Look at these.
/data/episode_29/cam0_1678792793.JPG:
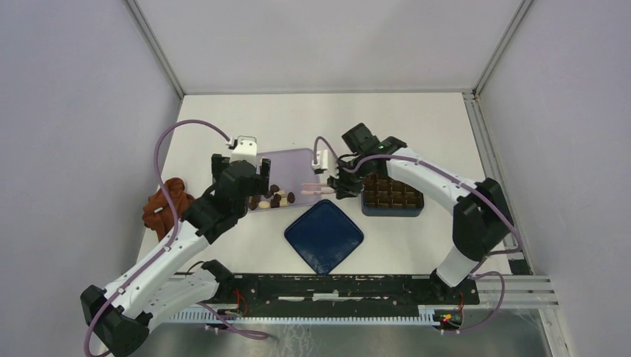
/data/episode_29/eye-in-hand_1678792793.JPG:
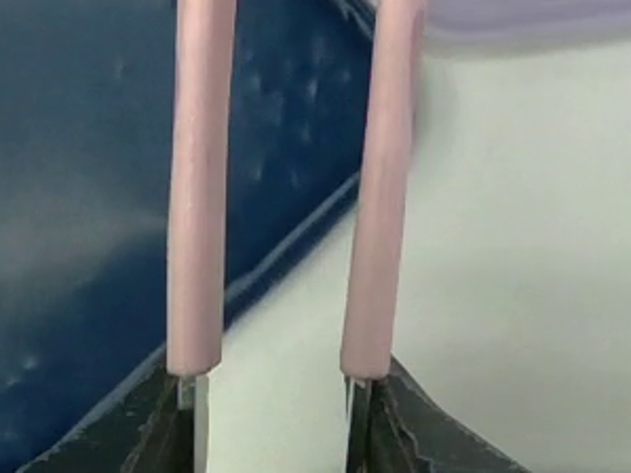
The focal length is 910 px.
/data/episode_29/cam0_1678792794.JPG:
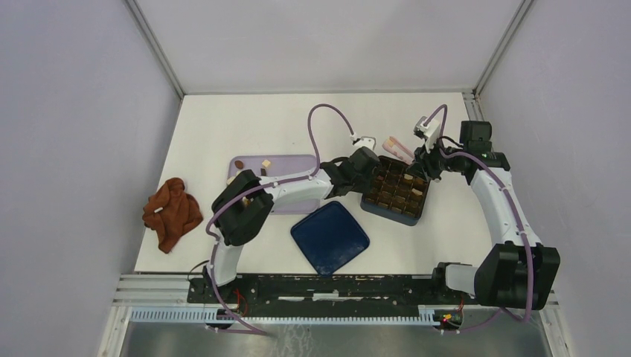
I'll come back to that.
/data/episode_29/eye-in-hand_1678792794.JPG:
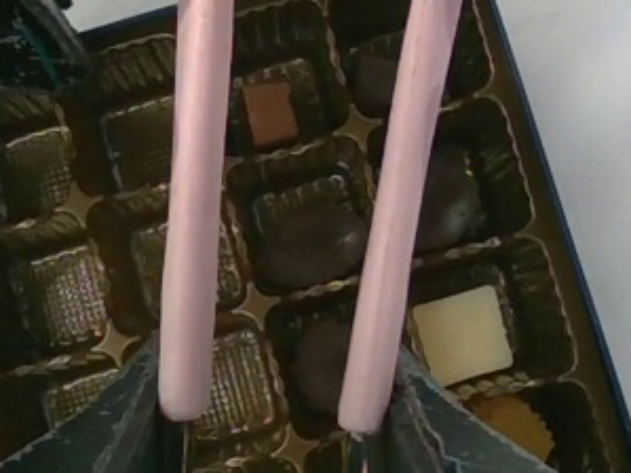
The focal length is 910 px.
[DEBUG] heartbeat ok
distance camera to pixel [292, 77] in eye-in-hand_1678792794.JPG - 28.2 cm
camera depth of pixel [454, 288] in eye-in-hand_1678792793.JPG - 25.5 cm
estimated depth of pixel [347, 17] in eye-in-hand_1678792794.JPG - 27.9 cm
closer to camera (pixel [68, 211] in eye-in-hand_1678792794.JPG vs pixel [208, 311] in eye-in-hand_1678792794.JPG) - pixel [208, 311] in eye-in-hand_1678792794.JPG
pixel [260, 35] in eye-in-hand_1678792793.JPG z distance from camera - 23.9 cm
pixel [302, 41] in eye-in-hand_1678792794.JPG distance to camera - 28.1 cm
